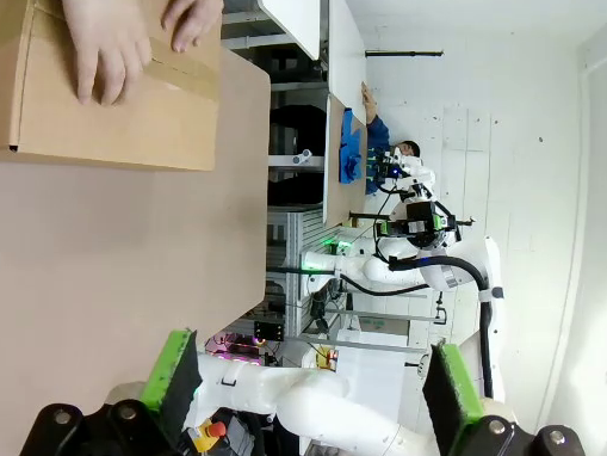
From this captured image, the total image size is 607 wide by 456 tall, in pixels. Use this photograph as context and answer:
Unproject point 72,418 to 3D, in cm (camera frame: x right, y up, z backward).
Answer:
(-5.7, -4.7, -9.0)

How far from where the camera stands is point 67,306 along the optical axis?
1.568 ft

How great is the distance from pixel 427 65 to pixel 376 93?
45.6 cm

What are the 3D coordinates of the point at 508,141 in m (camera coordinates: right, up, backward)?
(1.534, 0.649, -2.945)

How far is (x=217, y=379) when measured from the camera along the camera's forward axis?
0.90 metres

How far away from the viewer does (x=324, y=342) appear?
1981mm

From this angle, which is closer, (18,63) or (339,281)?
(18,63)

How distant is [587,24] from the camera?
227.8 centimetres

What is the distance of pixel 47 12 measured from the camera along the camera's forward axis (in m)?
0.30

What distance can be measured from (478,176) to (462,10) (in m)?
1.22

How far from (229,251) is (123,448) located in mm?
845

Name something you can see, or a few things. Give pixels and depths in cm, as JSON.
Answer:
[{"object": "box", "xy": [92, 97], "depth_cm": 37.4}]

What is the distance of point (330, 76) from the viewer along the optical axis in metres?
1.77

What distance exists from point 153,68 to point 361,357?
185.4 cm

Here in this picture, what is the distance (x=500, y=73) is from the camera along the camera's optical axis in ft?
9.44

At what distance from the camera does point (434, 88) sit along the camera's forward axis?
3037mm

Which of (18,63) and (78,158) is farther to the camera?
(78,158)

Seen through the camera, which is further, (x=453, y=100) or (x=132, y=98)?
(x=453, y=100)
